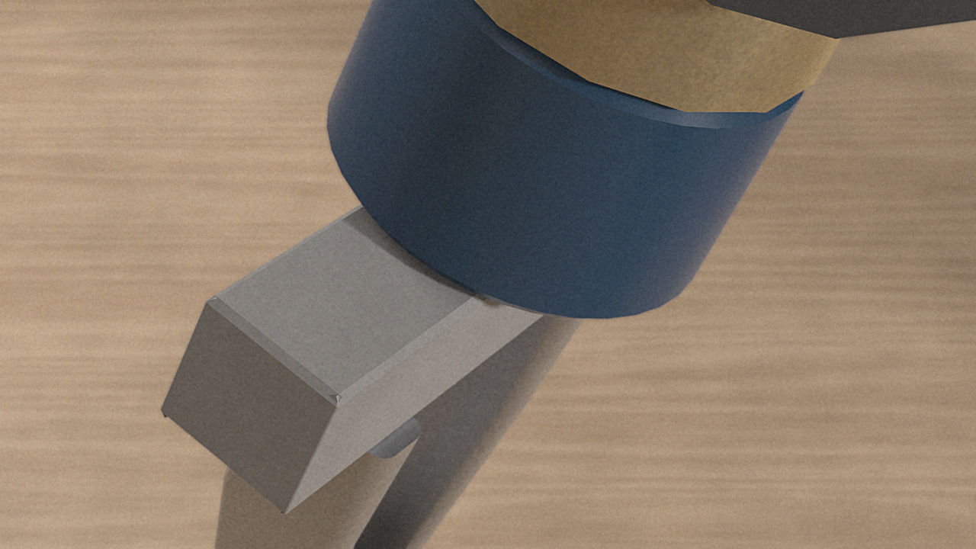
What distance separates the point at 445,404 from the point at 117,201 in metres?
0.288

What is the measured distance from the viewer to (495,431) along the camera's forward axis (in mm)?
443

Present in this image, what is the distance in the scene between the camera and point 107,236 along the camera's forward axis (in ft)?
2.290

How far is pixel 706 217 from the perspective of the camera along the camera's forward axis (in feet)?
1.182

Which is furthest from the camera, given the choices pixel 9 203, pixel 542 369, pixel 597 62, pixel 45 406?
pixel 9 203

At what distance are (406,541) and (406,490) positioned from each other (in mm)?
10

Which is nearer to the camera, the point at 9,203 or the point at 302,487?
the point at 302,487

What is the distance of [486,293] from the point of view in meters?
0.359

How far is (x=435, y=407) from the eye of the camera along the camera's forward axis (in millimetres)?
446

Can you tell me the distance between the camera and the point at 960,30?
760 mm

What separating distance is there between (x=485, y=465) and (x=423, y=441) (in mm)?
183

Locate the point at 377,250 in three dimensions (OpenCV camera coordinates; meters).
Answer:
(-0.017, -0.004, 0.362)

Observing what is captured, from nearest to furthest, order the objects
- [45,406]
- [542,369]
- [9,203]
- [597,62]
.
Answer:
[597,62], [542,369], [45,406], [9,203]

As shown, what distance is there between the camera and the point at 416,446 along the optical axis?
449 mm

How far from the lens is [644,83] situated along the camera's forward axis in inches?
13.12

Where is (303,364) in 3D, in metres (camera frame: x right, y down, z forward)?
(-0.027, 0.013, 0.336)

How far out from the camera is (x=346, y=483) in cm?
38.2

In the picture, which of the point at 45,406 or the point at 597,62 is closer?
the point at 597,62

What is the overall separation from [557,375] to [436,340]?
299mm

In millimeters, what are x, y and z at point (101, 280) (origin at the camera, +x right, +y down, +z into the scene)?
(-113, 2, 685)

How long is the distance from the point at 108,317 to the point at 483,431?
0.256 meters

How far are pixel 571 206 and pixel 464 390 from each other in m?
0.102
